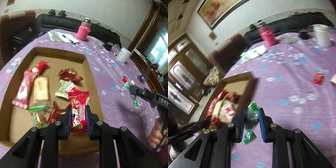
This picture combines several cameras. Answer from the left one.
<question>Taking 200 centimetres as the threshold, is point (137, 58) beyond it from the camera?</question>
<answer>nope</answer>
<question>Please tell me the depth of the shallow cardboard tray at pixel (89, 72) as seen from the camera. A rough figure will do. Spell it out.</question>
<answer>twenty-five centimetres</answer>
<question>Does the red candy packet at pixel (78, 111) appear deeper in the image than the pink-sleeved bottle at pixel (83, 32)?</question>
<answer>nope</answer>
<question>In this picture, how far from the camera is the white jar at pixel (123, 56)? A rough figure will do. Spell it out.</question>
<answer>fifty-two centimetres</answer>
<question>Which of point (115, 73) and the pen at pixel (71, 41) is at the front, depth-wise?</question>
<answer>point (115, 73)</answer>
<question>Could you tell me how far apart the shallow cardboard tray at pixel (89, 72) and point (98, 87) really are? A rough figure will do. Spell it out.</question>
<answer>six centimetres</answer>
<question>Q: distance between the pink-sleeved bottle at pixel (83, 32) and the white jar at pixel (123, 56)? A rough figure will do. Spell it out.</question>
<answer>thirty-four centimetres</answer>
